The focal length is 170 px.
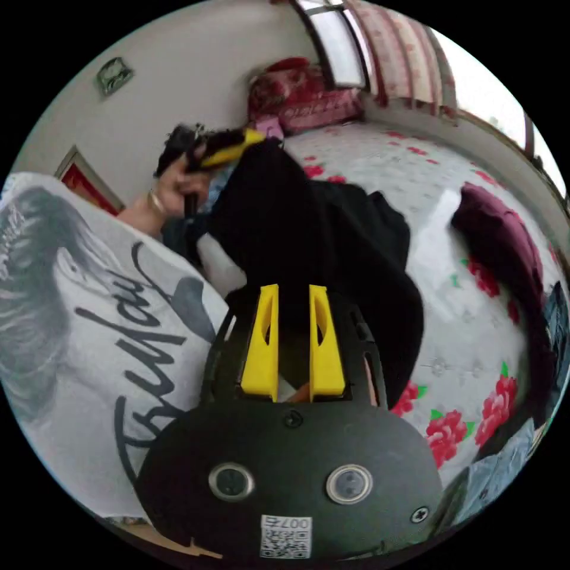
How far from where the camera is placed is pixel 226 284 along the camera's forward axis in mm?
378

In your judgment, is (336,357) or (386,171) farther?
(386,171)

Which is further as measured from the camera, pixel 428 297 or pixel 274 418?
pixel 428 297

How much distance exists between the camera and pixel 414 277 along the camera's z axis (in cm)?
26.1

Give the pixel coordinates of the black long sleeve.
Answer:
(332, 238)

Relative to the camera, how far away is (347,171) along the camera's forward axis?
505mm

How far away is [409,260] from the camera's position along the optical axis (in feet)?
0.914

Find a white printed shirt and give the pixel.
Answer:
[77,308]

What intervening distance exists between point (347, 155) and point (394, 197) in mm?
393

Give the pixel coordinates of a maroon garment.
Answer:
(505, 238)

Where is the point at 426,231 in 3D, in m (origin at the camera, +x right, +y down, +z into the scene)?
(0.354, -0.144, 0.306)

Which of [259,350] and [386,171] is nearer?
[259,350]

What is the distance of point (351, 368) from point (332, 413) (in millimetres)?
23

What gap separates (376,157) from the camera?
0.535 m

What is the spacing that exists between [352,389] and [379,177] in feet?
2.190

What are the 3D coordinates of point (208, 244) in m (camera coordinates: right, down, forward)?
(-0.231, -0.144, 0.479)

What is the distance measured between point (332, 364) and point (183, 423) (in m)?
0.063

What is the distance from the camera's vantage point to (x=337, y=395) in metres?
0.057

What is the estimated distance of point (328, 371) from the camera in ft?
0.206

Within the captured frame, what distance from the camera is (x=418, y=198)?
1.196 ft
